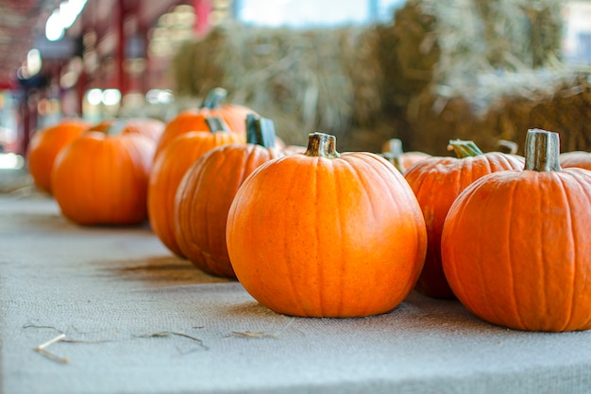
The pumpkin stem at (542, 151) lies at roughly 1053 mm from the camera.
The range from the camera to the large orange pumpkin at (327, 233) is 1040 mm.
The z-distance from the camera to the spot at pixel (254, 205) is 1072 mm.
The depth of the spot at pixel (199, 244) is 1269 mm.
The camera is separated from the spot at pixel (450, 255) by 1060 mm.
